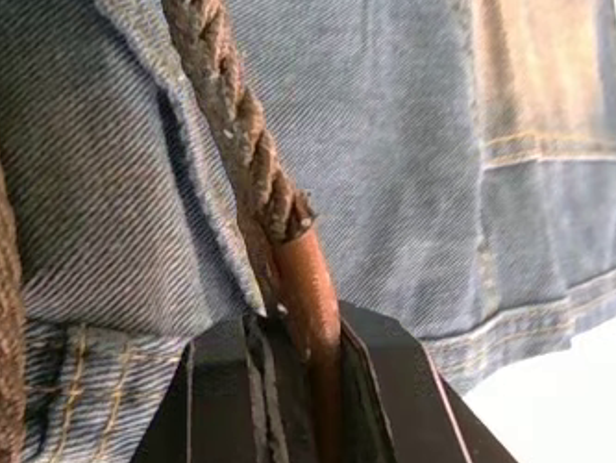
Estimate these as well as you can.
How far does the surface at 58,13 lie from the point of view of this shot? Measure in centimeters. A rough figure will do.
Its depth is about 13 cm.
How distant is the surface at 420,437 from the surface at 378,275? Measure in centimeters. A rough figure will do.
Roughly 15 cm in a straight line.
Distance between the surface at 36,430 and the surface at 12,445 please
Measure in centimeters. A rough figure will do.
It's about 3 cm.
The surface at 481,154 to the surface at 58,13, how far? Measure in centimeters. A rough figure will do.
18 cm
Quick one: the surface at 481,154 or the surface at 430,213, which is farther out from the camera?
I'd go with the surface at 481,154.
